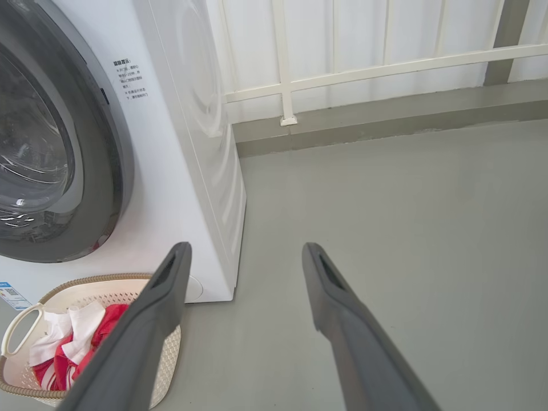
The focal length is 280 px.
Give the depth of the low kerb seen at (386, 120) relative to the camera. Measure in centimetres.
Roughly 136.3 centimetres.
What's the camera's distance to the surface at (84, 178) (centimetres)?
It's about 41.9 centimetres away.
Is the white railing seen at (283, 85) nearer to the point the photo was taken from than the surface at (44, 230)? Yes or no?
No.
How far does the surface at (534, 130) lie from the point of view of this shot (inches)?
Somewhere near 50.3 inches.
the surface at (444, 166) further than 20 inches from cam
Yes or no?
Yes.
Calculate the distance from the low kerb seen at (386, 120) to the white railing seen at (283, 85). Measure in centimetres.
I get 49.5 centimetres.
